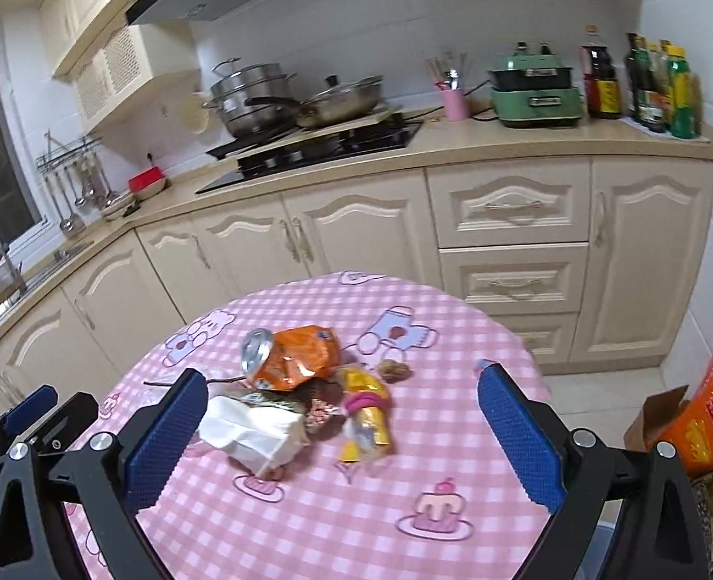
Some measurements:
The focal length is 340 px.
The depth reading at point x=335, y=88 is 85.7 cm.
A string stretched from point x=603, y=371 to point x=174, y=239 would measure 163.9 cm.
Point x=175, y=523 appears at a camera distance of 22.4 cm.
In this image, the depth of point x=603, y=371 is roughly 91.5 cm.
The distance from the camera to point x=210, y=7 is 94.8 cm.
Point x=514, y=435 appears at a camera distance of 8.6 cm.
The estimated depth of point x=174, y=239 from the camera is 116.7 cm.
